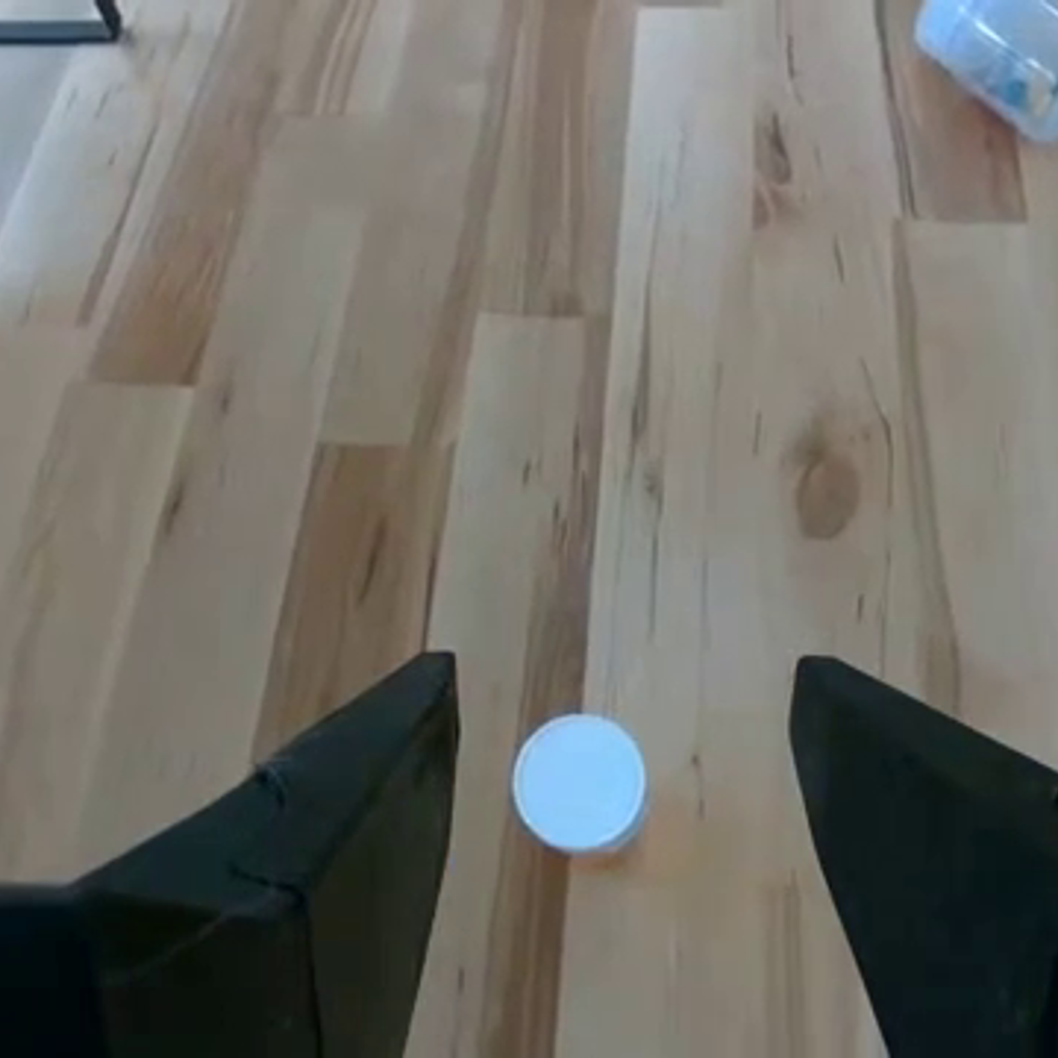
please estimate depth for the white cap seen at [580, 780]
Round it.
18 centimeters.
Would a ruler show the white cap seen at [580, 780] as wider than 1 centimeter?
Yes.
